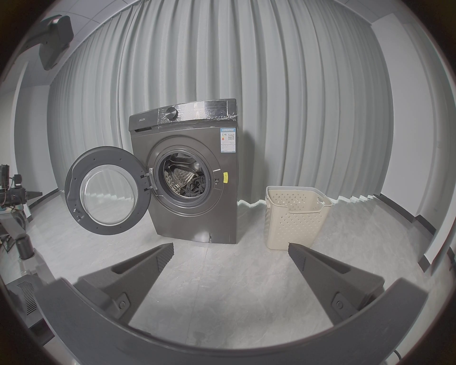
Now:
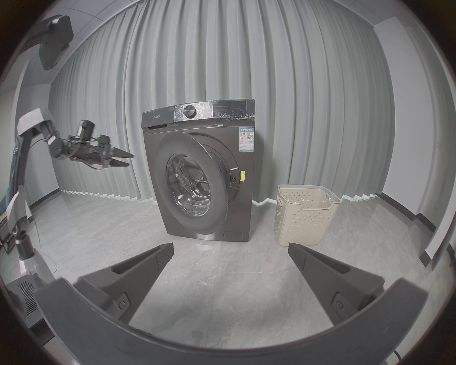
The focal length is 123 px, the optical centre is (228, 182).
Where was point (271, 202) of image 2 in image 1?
[263, 203]
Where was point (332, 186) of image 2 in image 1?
[328, 187]
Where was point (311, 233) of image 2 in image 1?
[300, 237]
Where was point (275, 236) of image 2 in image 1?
[264, 239]
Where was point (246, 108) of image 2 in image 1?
[226, 108]
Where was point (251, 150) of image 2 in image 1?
[233, 150]
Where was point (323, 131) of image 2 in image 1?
[317, 130]
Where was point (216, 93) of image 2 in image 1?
[206, 94]
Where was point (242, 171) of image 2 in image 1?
[225, 172]
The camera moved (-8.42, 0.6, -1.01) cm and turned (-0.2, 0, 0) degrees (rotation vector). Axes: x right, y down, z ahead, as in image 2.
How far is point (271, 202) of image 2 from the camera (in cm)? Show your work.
Match in image 1: (263, 203)
Lens distortion: small
With the camera's turn undone = (263, 203) rotated by (0.2, 0, 0) degrees = (263, 203)
Disparity in x = 263 - 271 = -8 px, too small to triangulate
Depth by eye ≈ 128.2 cm
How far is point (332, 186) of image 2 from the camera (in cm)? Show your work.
Match in image 1: (328, 187)
Lens distortion: too large to triangulate
Depth by eye ≈ 115.1 cm
